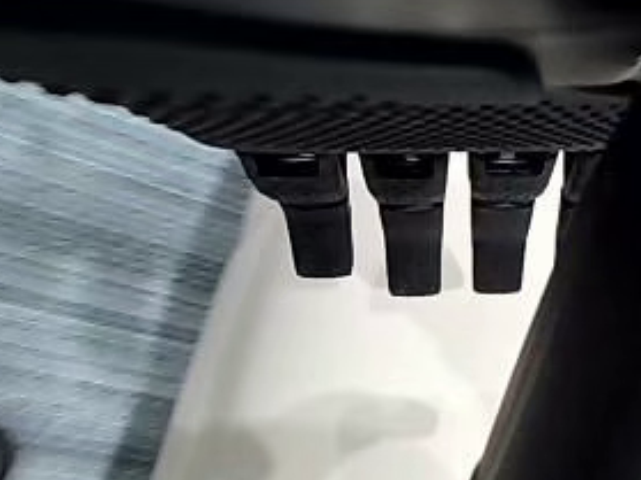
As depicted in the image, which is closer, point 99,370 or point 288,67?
point 288,67

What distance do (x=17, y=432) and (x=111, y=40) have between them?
2.019ft

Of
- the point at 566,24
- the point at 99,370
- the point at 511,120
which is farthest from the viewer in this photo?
the point at 99,370

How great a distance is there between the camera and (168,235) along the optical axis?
67.4cm

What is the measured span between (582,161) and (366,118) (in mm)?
34

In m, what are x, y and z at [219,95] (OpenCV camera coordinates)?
(-0.010, -0.016, 0.079)

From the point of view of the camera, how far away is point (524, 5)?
0.188 feet

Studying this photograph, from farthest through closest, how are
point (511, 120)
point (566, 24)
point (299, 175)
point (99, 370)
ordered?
point (99, 370) → point (299, 175) → point (511, 120) → point (566, 24)

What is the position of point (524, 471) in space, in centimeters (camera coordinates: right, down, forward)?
(2.4, 2.8, 8.0)

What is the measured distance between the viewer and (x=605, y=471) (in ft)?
0.23

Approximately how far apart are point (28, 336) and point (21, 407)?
0.182 ft

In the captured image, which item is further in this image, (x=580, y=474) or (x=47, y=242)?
(x=47, y=242)

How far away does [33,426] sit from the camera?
0.63m

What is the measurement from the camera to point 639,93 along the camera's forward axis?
0.215 feet

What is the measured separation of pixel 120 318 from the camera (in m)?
0.65

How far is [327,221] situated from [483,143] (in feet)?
0.22

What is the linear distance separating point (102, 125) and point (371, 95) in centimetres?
63.4

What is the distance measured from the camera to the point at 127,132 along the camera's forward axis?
681mm

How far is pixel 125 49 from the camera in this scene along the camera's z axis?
6.8 cm

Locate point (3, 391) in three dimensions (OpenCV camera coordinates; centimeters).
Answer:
(-23.8, 11.7, 62.6)

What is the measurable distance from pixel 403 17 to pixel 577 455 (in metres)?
0.05

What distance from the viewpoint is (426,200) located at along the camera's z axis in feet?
0.49

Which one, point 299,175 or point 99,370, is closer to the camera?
point 299,175
